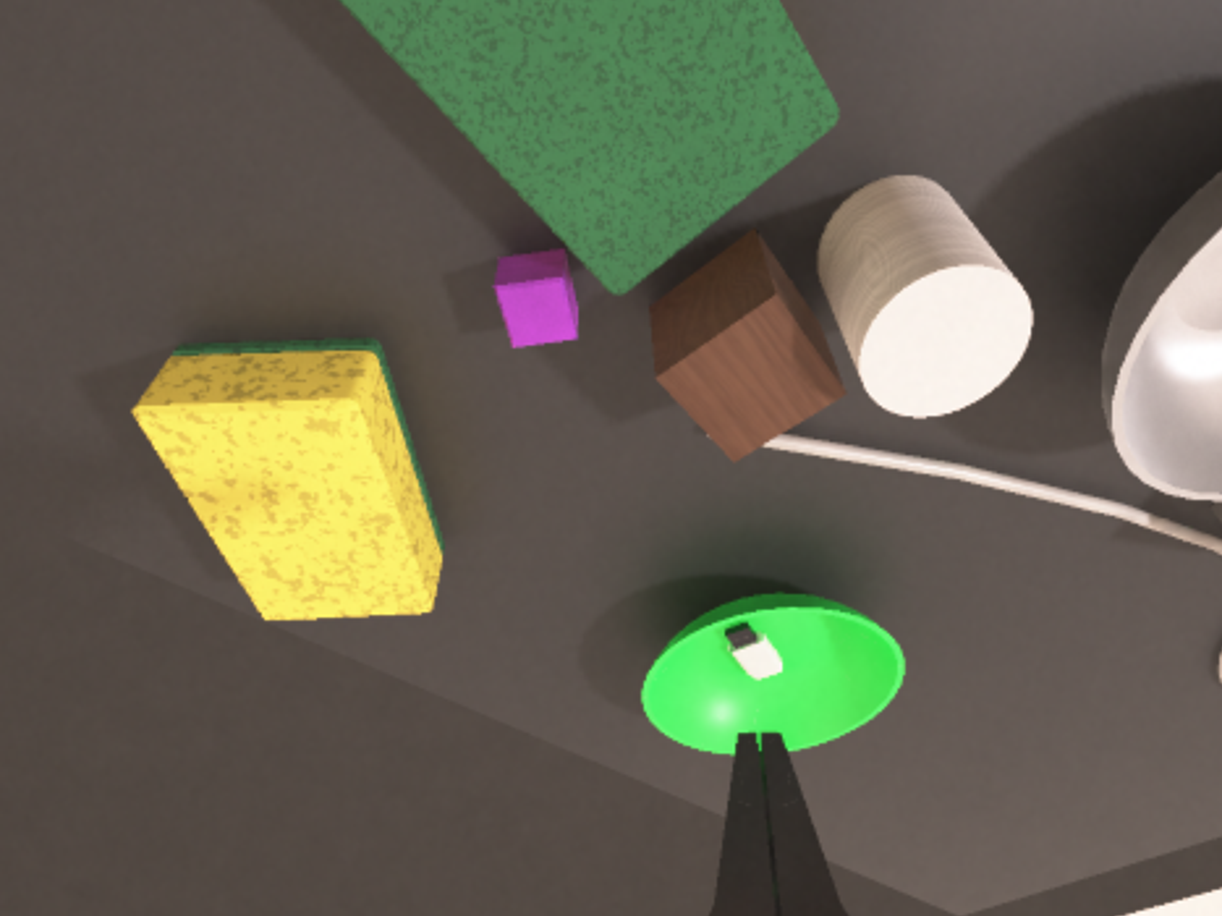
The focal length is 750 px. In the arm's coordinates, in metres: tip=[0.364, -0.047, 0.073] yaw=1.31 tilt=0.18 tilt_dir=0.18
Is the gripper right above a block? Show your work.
Block: pixel (741, 349)
Spot straight below the gripper: (697, 367)
Gap right in the picture ~ 0.012 m
Gap up in the picture ~ 0.005 m
Picture right, in the arm's axes = (cos(yaw), sin(yaw)) = (cos(1.31), sin(1.31)) = (0.258, 0.966)
Picture up, in the arm's axes = (-sin(yaw), cos(yaw)) = (-0.966, 0.258)
Move = gap right * picture right + gap up * picture up = 0.012 * (0.258, 0.966) + 0.005 * (-0.966, 0.258) = (-0.002, 0.013) m
Goal = tip + move = (0.364, -0.047) + (-0.002, 0.013) = (0.362, -0.034) m
Distance to move = sqrt((-0.002)**2 + 0.013**2) = 0.013 m
Lined up (within 0.02 m)? 0.013 < 0.02, so yes
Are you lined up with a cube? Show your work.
Cube: pixel (537, 297)
Spot straight below the gripper: (697, 367)
Gap right in the picture ~ -0.044 m
Gap up in the picture ~ 0.014 m
Picture right, in the arm's axes = (cos(yaw), sin(yaw)) = (cos(1.31), sin(1.31)) = (0.258, 0.966)
Picture up, in the arm's axes = (-sin(yaw), cos(yaw)) = (-0.966, 0.258)
Move = gap right * picture right + gap up * picture up = -0.044 * (0.258, 0.966) + 0.014 * (-0.966, 0.258) = (-0.025, -0.039) m
Goal = tip + move = (0.364, -0.047) + (-0.025, -0.039) = (0.339, -0.086) m
Distance to move = sqrt((-0.025)**2 + (-0.039)**2) = 0.046 m
Lined up (within 0.02 m)? 0.046 >= 0.02, so no
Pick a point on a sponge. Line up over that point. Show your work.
Sponge: pixel (566, 27)
Spot straight below the gripper: (697, 367)
Gap right in the picture ~ -0.026 m
Gap up in the picture ~ 0.078 m
Picture right, in the arm's axes = (cos(yaw), sin(yaw)) = (cos(1.31), sin(1.31)) = (0.258, 0.966)
Picture up, in the arm's axes = (-sin(yaw), cos(yaw)) = (-0.966, 0.258)
Move = gap right * picture right + gap up * picture up = -0.026 * (0.258, 0.966) + 0.078 * (-0.966, 0.258) = (-0.082, -0.005) m
Goal = tip + move = (0.364, -0.047) + (-0.082, -0.005) = (0.282, -0.052) m
Distance to move = sqrt((-0.082)**2 + (-0.005)**2) = 0.082 m
Lined up before the move (within 0.02 m)? 0.082 >= 0.02, so no
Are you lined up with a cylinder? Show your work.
Cylinder: pixel (922, 297)
Spot straight below the gripper: (697, 367)
Gap right in the picture ~ 0.054 m
Gap up in the picture ~ 0.026 m
Picture right, in the arm's axes = (cos(yaw), sin(yaw)) = (cos(1.31), sin(1.31)) = (0.258, 0.966)
Picture up, in the arm's axes = (-sin(yaw), cos(yaw)) = (-0.966, 0.258)
Move = gap right * picture right + gap up * picture up = 0.054 * (0.258, 0.966) + 0.026 * (-0.966, 0.258) = (-0.011, 0.059) m
Goal = tip + move = (0.364, -0.047) + (-0.011, 0.059) = (0.353, 0.012) m
Distance to move = sqrt((-0.011)**2 + 0.059**2) = 0.060 m
Lined up (within 0.02 m)? 0.060 >= 0.02, so no
